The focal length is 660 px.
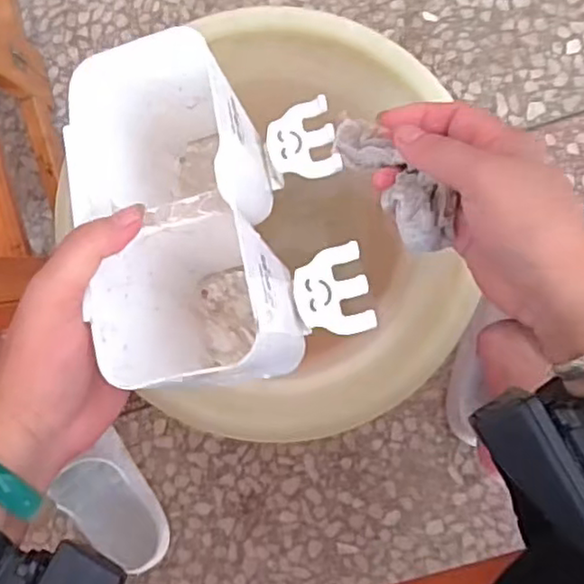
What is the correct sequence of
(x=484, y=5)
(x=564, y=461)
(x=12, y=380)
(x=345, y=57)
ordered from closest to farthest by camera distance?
1. (x=12, y=380)
2. (x=564, y=461)
3. (x=345, y=57)
4. (x=484, y=5)

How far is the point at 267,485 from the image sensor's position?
80.4cm

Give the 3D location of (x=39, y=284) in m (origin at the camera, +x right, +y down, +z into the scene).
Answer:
(-0.107, -0.003, 0.273)

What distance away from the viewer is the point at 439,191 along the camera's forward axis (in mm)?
346

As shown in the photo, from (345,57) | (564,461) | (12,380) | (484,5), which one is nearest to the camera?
(12,380)

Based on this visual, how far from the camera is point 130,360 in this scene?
303 mm

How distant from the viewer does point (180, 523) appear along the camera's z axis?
2.644ft

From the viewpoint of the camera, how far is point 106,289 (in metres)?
0.298

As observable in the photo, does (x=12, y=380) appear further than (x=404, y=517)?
No

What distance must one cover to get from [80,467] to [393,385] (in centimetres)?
44.7

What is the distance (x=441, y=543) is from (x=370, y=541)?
0.081 m

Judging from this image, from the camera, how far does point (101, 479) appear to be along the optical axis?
0.783 metres

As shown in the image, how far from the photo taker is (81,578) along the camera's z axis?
0.912ft

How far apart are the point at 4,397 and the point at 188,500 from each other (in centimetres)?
57.0

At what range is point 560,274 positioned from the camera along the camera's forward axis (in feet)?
0.949

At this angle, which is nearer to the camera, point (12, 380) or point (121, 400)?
point (12, 380)

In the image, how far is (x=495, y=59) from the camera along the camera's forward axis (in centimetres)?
78.0

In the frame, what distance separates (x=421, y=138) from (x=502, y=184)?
0.052m

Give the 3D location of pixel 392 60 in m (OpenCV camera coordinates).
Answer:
(0.073, -0.171, 0.481)

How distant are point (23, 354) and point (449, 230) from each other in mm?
218

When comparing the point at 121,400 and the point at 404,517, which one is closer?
the point at 121,400

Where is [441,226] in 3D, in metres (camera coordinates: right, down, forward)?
(0.077, -0.035, 0.351)

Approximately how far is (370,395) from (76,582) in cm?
28.4
